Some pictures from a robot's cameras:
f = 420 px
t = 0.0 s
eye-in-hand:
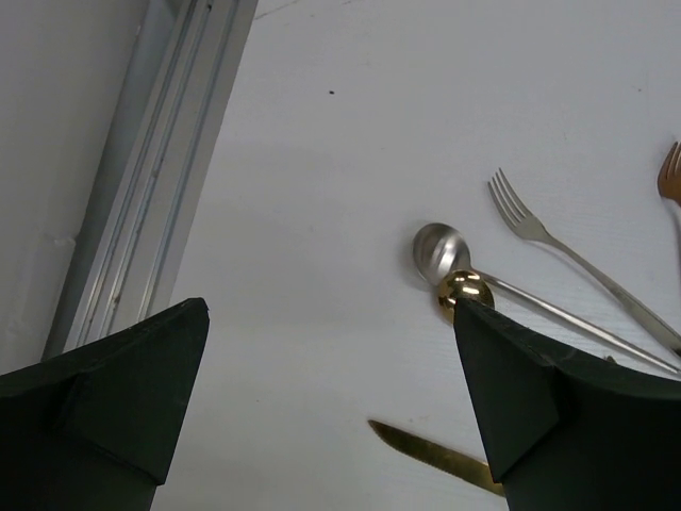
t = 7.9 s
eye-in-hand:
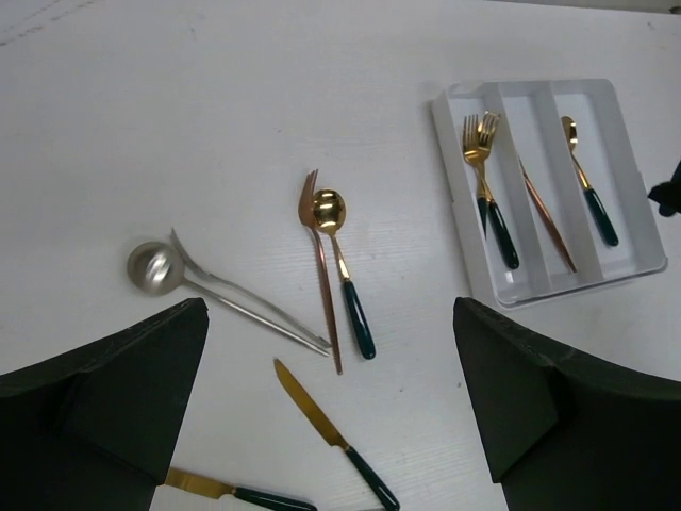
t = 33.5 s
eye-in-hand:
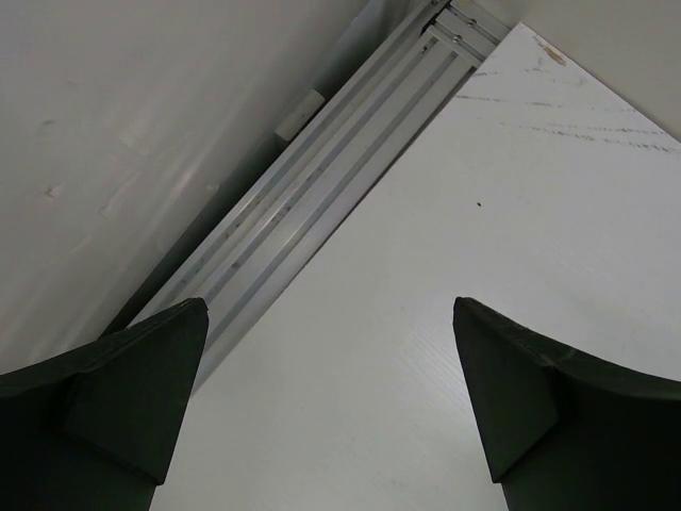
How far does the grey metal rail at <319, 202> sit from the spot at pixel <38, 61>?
28.4 centimeters.
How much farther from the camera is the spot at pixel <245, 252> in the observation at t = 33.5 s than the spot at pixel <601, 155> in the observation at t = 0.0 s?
9.5 centimeters.
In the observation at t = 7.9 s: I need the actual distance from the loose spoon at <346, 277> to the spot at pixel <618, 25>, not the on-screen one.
59.1 centimeters.
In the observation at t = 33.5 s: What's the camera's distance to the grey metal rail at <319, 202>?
45.1 centimeters.
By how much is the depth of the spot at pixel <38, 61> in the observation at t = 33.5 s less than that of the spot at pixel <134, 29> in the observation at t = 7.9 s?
23.5 centimeters.
